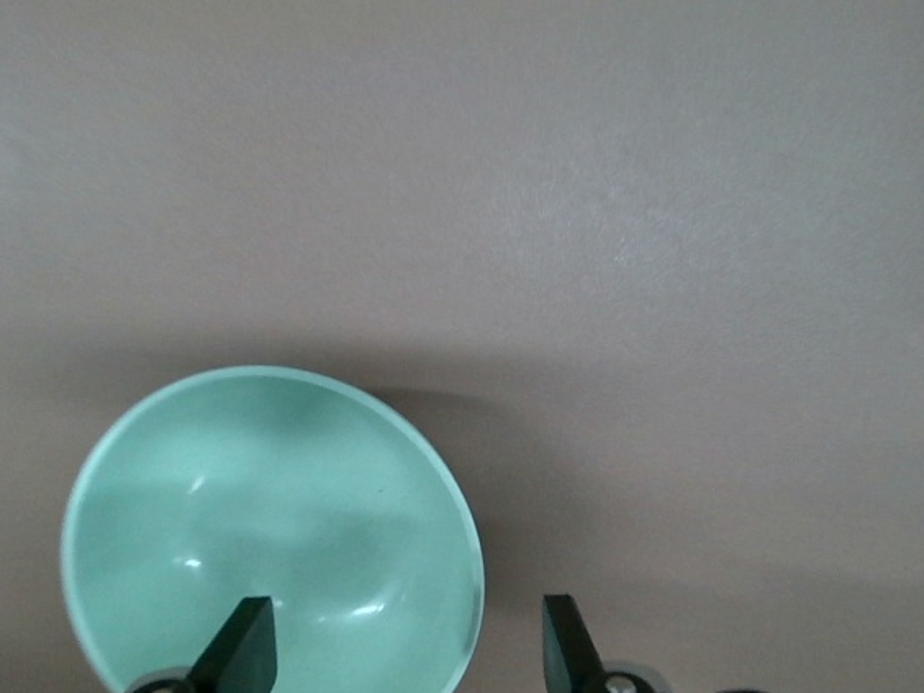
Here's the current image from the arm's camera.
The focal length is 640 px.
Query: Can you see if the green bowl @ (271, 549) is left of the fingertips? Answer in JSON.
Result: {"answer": true}
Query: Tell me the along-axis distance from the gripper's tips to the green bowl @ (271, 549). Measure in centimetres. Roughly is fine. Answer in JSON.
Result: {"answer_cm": 8}
